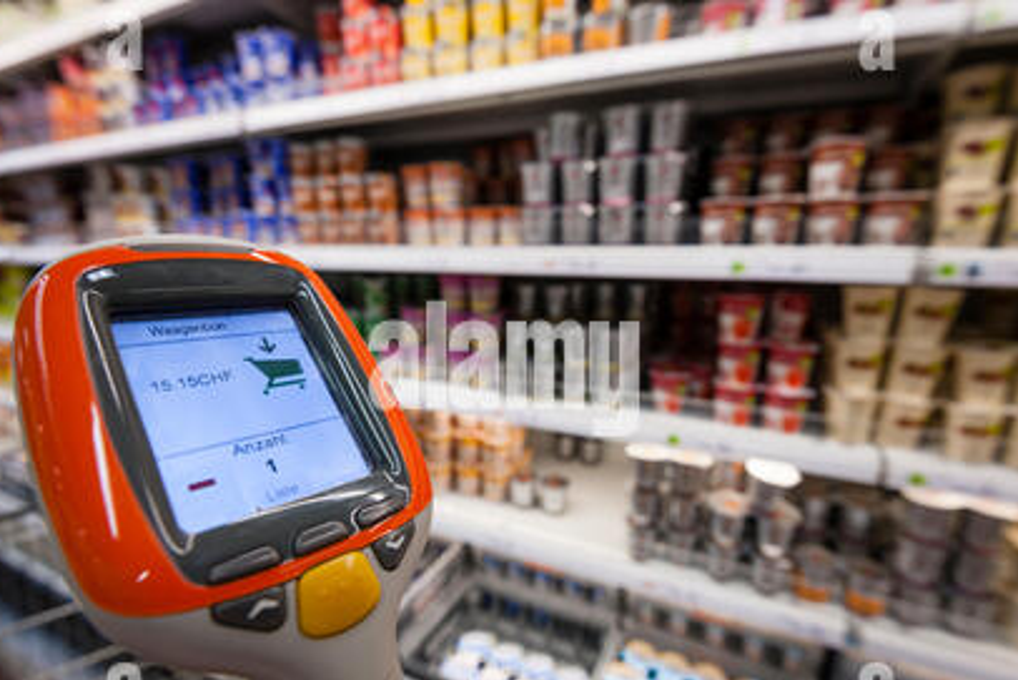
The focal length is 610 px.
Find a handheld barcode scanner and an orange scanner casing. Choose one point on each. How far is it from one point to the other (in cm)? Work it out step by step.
Handheld barcode scanner: pixel (226, 480), depth ≈ 13.7 cm
Orange scanner casing: pixel (99, 470), depth ≈ 12.3 cm
Gap across the image ≈ 2.0 cm
Depth gap = 13.7 − 12.3 = 1.4 cm
Total distance = √(gap across the image² + depth gap²) = √(2.0² + 1.4²) = 2.4 cm
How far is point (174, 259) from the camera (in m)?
0.146
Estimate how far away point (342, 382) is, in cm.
15.9
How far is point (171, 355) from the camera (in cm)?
14.2
